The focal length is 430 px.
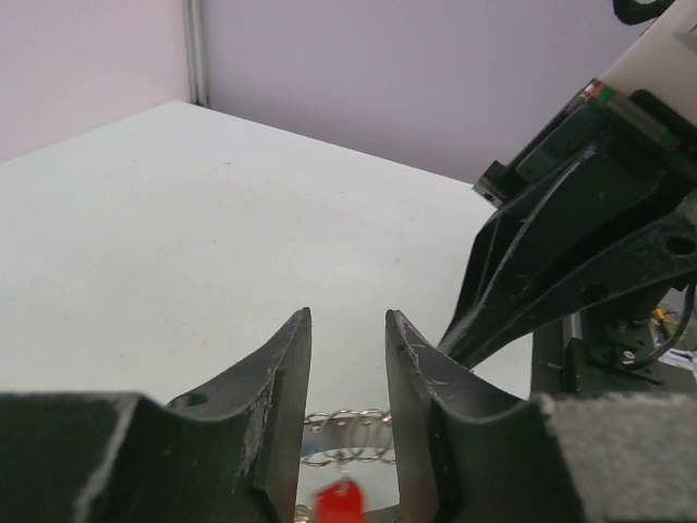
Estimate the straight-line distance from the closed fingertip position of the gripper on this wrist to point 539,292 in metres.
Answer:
0.077

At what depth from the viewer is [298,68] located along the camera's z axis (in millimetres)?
792

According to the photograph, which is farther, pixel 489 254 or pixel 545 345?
pixel 545 345

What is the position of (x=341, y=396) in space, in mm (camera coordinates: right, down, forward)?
(-9, 110, 357)

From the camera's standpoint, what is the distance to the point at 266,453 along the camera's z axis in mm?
64

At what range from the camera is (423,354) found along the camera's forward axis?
0.098m

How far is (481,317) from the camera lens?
0.175 meters

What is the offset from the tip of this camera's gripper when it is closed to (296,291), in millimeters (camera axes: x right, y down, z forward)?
(-57, 11, 302)

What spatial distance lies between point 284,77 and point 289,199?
34.6 centimetres

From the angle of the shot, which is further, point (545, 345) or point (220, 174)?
point (220, 174)

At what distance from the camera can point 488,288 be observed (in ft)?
0.577

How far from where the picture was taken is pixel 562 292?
0.159 metres

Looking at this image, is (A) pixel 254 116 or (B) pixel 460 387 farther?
(A) pixel 254 116

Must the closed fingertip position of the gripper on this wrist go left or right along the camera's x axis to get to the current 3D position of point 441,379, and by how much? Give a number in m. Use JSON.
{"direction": "right", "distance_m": 0.019}

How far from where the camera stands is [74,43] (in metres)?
0.612

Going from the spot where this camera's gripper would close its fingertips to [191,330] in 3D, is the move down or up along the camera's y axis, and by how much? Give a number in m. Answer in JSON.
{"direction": "down", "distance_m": 0.043}

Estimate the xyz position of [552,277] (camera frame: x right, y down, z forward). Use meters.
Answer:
(0.077, 0.005, 0.162)

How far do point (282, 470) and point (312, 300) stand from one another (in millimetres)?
368

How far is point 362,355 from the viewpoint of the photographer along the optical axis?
39.5 centimetres

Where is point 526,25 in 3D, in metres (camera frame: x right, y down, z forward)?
(0.261, -0.358, 0.630)

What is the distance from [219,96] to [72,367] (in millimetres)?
701

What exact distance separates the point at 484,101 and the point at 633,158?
643 mm

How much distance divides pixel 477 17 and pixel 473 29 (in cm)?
1.7

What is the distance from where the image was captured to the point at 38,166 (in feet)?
1.885

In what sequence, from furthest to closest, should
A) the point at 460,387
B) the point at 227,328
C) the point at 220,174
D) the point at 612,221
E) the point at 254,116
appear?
the point at 254,116 → the point at 220,174 → the point at 227,328 → the point at 612,221 → the point at 460,387

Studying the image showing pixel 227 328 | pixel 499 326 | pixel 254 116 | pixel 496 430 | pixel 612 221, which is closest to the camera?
pixel 496 430

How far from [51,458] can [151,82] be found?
2.900ft
